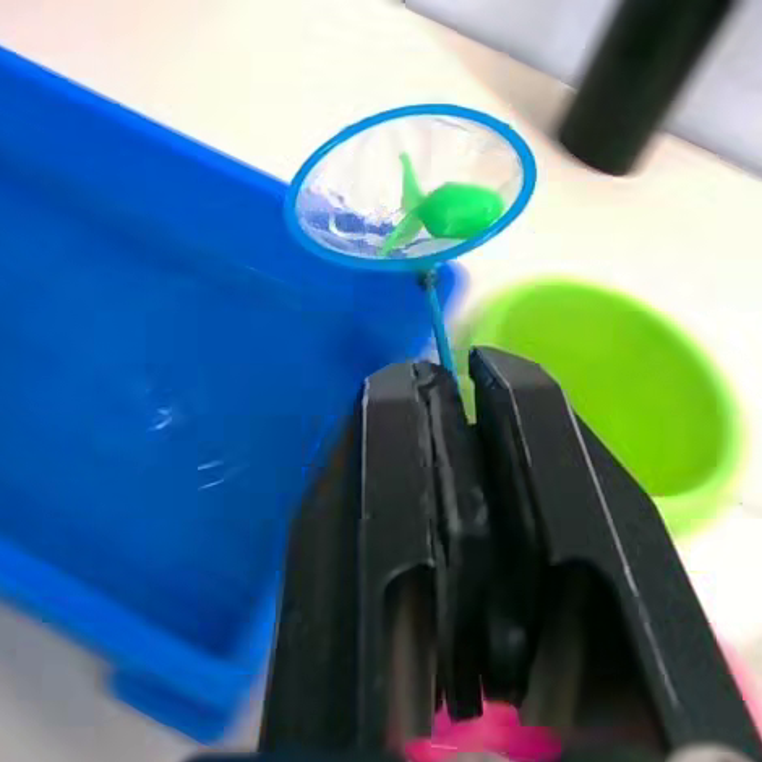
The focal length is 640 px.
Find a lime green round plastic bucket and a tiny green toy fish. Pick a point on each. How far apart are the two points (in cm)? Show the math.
Lime green round plastic bucket: at (634, 376), depth: about 26.2 cm
Tiny green toy fish: at (458, 211), depth: about 18.6 cm
Gap across the image: about 9.2 cm
Depth gap = 26.2 - 18.6 = 7.6 cm
Straight-line distance = sqrt(gap across the image^2 + depth gap^2) = sqrt(9.2^2 + 7.6^2) = 11.9 cm
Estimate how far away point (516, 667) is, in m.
0.065
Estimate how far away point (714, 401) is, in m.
0.239
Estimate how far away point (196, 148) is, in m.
0.281
